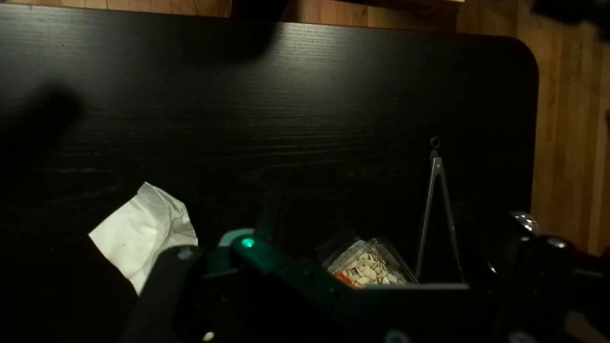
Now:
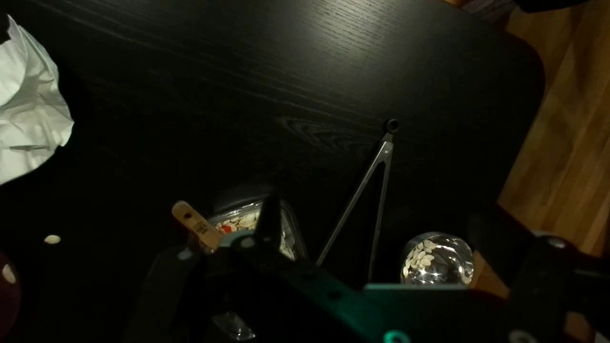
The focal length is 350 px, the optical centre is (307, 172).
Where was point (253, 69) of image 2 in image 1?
[315, 143]
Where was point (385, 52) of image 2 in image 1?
[408, 88]
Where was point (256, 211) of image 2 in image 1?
[356, 252]
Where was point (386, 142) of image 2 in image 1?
[434, 158]
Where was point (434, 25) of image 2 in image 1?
[438, 53]
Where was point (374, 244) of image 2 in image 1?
[454, 241]
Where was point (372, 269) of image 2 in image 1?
[460, 262]
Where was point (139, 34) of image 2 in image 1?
[223, 151]
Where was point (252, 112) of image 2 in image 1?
[325, 176]
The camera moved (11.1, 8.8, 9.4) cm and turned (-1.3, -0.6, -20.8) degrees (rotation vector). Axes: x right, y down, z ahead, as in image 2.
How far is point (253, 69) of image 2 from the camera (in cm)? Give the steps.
Match in image 1: (315, 143)
Lens distortion: small
With the camera's turn undone = (315, 143) rotated by (1.3, 0.6, 20.8) degrees = (330, 141)
Parallax in x = 330 - 253 = 77 px
Pixels from centre = 330 - 307 = 23 px
Depth = (focal length * move right - pixels from centre * move ahead) / parallax = (350 * 11.1 - 23 * 9.4) / 77 = (3885 - 216.2) / 77 = 3668.8 / 77 = 47.6 cm
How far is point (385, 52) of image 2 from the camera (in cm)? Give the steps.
Match in image 1: (408, 88)
Lens distortion: small
With the camera's turn undone = (408, 88) rotated by (1.3, 0.6, 20.8) degrees = (437, 122)
Parallax in y = 122 - 52 = 70 px
Pixels from centre = 122 - 172 = -50 px
Depth = (focal length * move down - pixels from centre * move ahead) / parallax = (350 * 8.8 - (-50) * 9.4) / 70 = (3080 - (-470)) / 70 = 3550 / 70 = 50.7 cm
